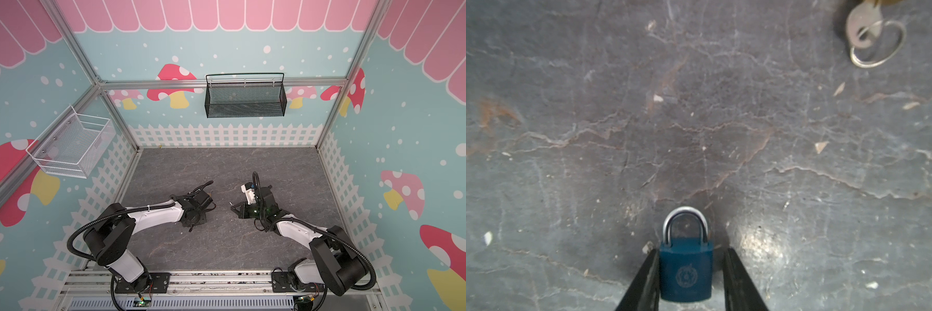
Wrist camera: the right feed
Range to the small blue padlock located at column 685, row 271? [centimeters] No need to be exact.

I'd estimate 8 cm.

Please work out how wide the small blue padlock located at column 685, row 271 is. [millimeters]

24 mm wide.

